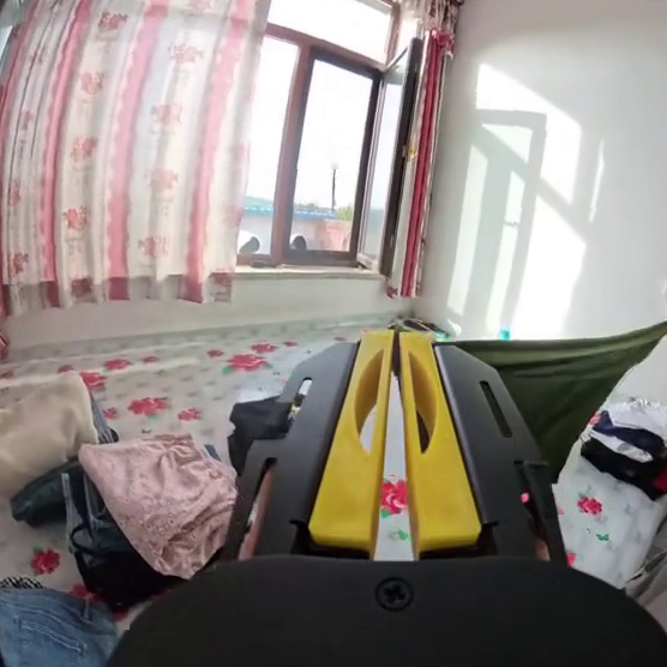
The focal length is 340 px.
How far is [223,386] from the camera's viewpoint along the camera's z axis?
4.452 feet

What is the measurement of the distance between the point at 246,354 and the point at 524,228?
1.653 meters

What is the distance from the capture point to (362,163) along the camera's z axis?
7.312 feet

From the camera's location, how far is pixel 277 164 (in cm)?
193.4

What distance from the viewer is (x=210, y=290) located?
173.1cm

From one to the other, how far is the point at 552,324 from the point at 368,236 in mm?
1362

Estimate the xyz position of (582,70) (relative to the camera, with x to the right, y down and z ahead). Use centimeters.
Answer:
(124.5, -144.6, 112.7)

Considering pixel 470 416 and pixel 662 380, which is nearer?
pixel 470 416

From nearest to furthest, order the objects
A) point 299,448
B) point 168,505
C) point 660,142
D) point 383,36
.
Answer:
point 299,448 → point 168,505 → point 660,142 → point 383,36

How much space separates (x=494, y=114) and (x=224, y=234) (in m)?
1.752

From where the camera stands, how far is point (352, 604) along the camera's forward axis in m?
0.045

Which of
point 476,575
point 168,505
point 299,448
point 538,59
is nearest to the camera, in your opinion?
point 476,575

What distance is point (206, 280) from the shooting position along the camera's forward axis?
5.573ft

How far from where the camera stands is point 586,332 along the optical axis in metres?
1.364

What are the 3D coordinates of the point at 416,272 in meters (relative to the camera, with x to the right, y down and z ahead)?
(0.578, -0.432, 2.304)

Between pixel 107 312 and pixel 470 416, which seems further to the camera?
pixel 107 312

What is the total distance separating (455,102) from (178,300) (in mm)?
2162

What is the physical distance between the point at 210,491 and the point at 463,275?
193.3cm

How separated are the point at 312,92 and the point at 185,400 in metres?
1.903

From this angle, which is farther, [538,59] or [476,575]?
[538,59]

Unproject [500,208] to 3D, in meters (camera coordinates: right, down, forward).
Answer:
(0.969, -0.758, 1.751)

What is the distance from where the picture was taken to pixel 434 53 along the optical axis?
1652mm

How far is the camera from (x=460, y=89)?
6.085 ft
